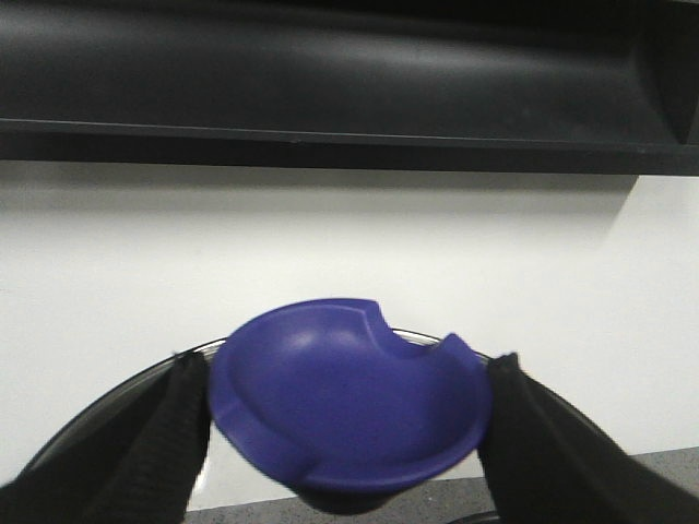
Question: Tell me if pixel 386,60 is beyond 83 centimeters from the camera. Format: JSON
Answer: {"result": false}

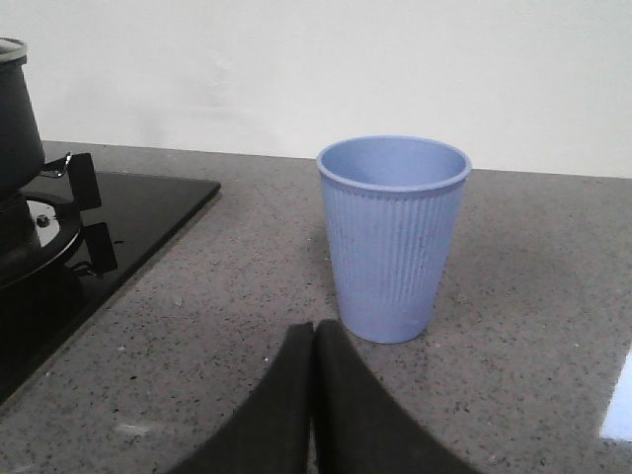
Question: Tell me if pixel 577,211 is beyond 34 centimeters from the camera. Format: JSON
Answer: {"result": true}

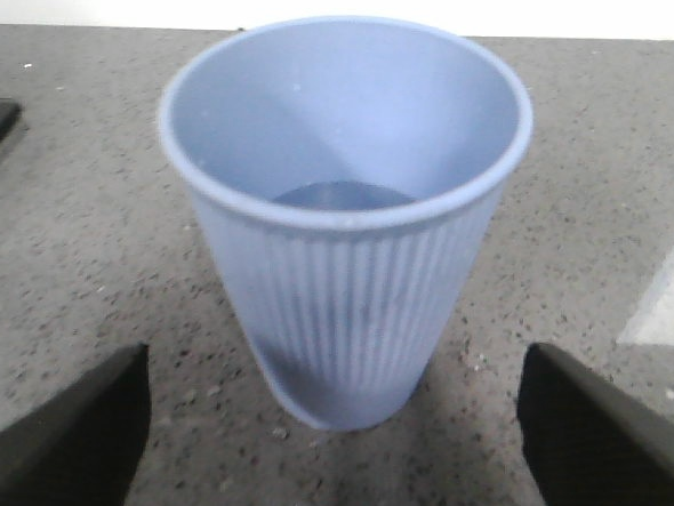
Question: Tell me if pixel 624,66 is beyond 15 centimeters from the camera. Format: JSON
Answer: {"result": true}

